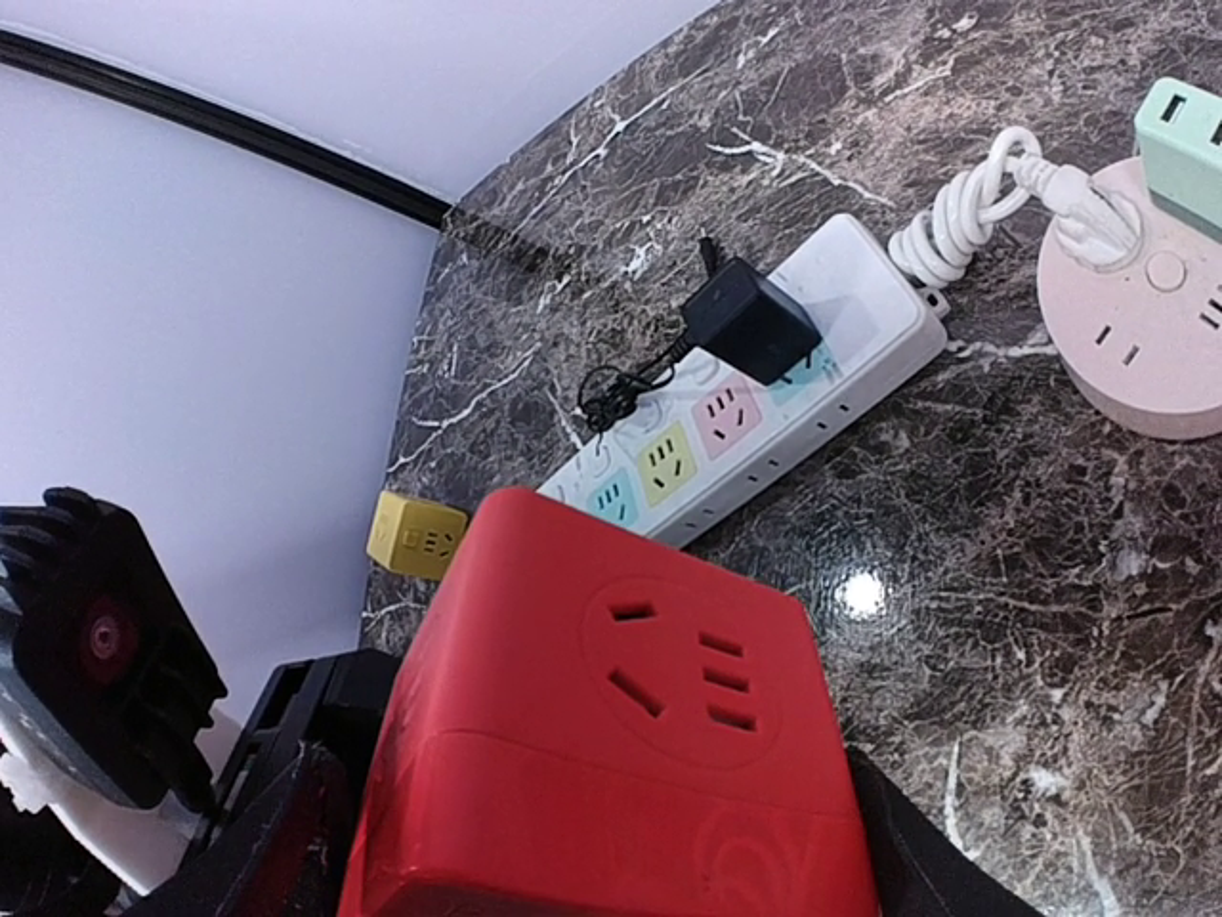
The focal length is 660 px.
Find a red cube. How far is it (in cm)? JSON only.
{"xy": [608, 744], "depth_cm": 6.5}
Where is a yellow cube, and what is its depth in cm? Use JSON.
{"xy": [417, 533], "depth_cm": 50.3}
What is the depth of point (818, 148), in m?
0.329
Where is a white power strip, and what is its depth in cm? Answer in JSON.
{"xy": [707, 440], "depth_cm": 30.4}
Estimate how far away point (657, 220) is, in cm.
43.1
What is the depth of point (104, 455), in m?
0.548
